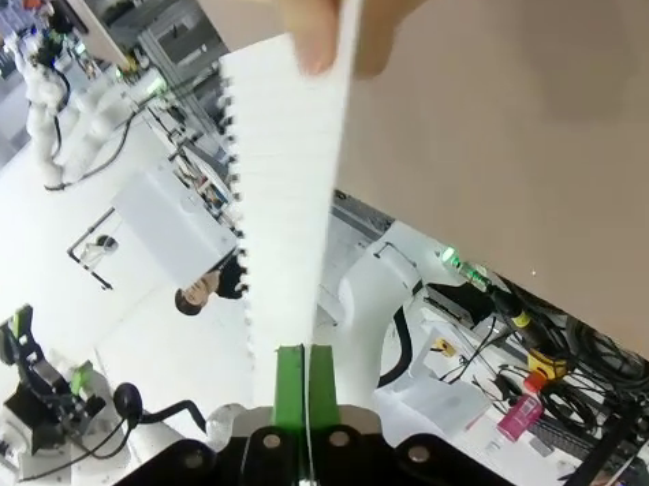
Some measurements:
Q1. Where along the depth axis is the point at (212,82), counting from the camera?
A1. Seen from the camera, the point at (212,82) lies at a depth of 2.284 meters.

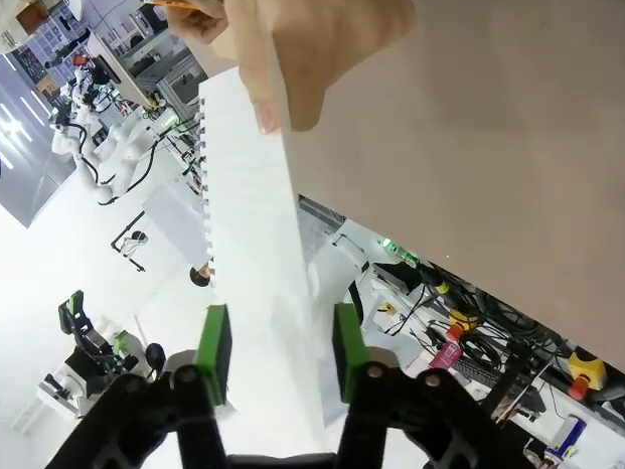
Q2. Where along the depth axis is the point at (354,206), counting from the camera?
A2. Seen from the camera, the point at (354,206) lies at a depth of 0.632 meters.

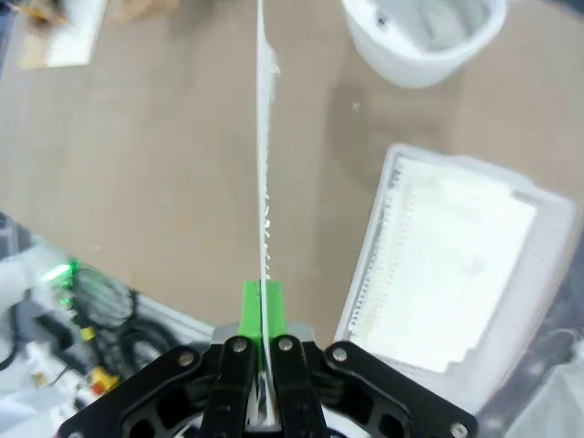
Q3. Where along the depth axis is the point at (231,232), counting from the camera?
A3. Seen from the camera, the point at (231,232) lies at a depth of 0.443 meters.

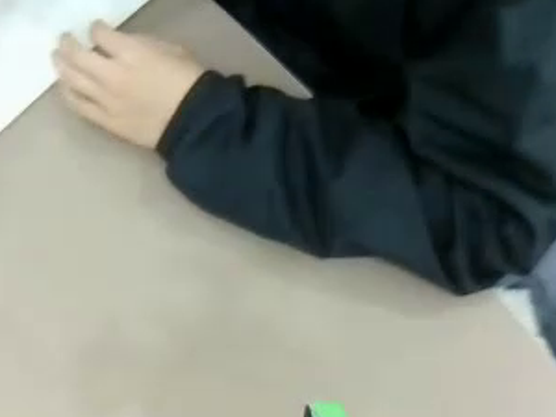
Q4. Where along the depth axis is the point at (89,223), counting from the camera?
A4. Seen from the camera, the point at (89,223) lies at a depth of 0.486 meters.

